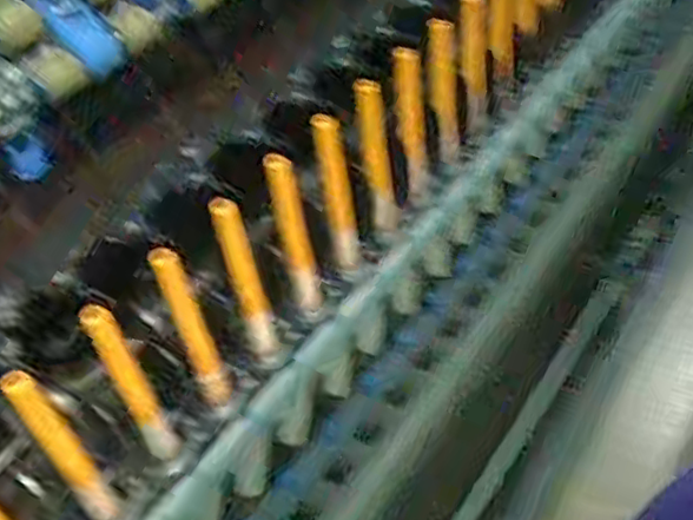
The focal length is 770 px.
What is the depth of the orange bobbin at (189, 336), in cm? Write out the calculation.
Edges: (159, 247), (224, 405)
Real size: about 15.1 cm
Size in the image = sqrt((224 - 159)^2 + (405 - 247)^2) = 171 px
Distance = focal length * real size / size in the image = 770 * 15.1 / 171 = 68.0 cm
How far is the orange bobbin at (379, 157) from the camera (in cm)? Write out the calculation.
Edges: (364, 79), (386, 233)
Real size: about 16.8 cm
Size in the image = sqrt((386 - 364)^2 + (233 - 79)^2) = 156 px
Distance = focal length * real size / size in the image = 770 * 16.8 / 156 = 82.9 cm
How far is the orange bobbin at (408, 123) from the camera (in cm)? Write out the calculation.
Edges: (406, 47), (416, 199)
Real size: about 17.3 cm
Size in the image = sqrt((416 - 406)^2 + (199 - 47)^2) = 152 px
Distance = focal length * real size / size in the image = 770 * 17.3 / 152 = 87.6 cm
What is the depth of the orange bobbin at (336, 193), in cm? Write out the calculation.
Edges: (323, 114), (351, 272)
Real size: about 16.5 cm
Size in the image = sqrt((351 - 323)^2 + (272 - 114)^2) = 160 px
Distance = focal length * real size / size in the image = 770 * 16.5 / 160 = 79.4 cm
